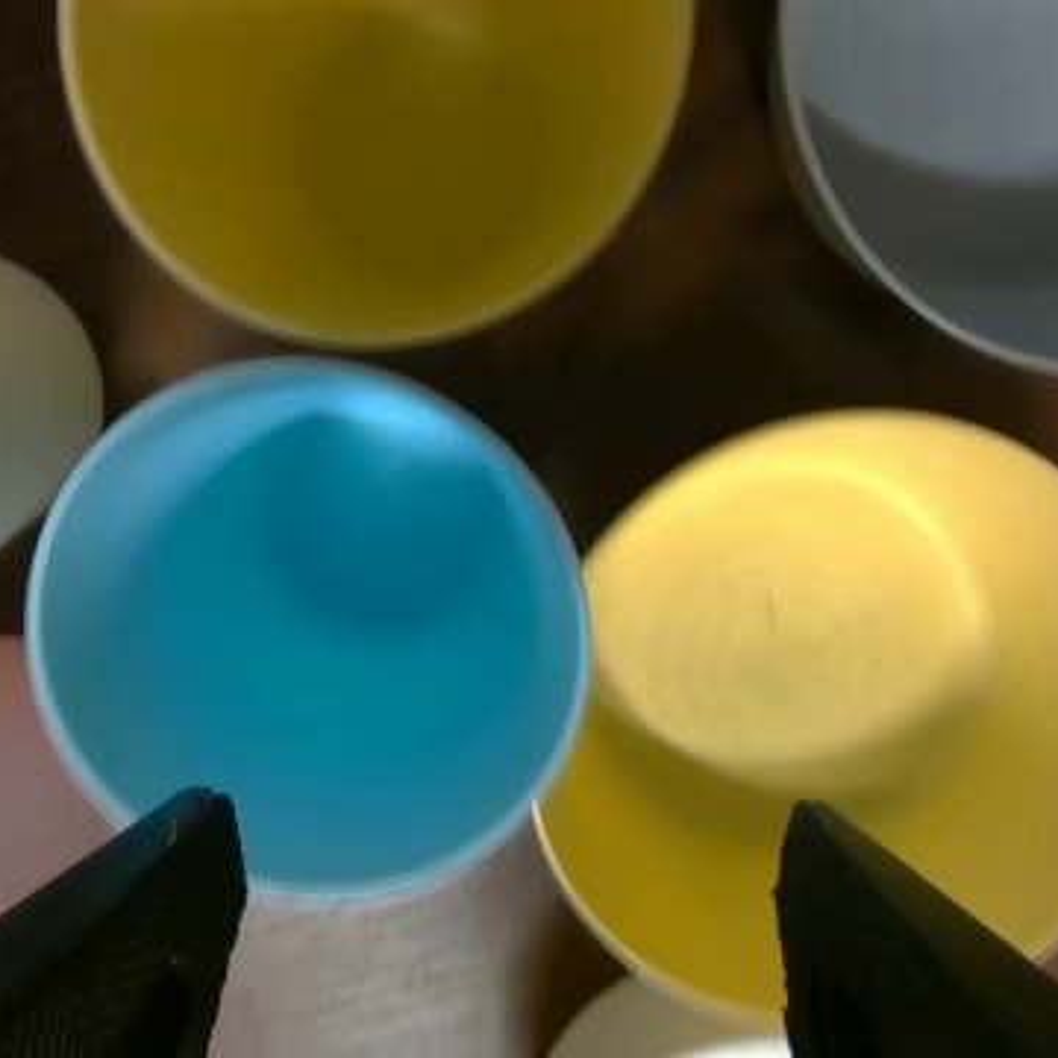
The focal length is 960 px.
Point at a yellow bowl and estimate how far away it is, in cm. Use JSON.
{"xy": [371, 160], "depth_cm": 19.3}
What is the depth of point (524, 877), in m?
0.23
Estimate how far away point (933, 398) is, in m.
0.21
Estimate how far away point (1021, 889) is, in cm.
19.1
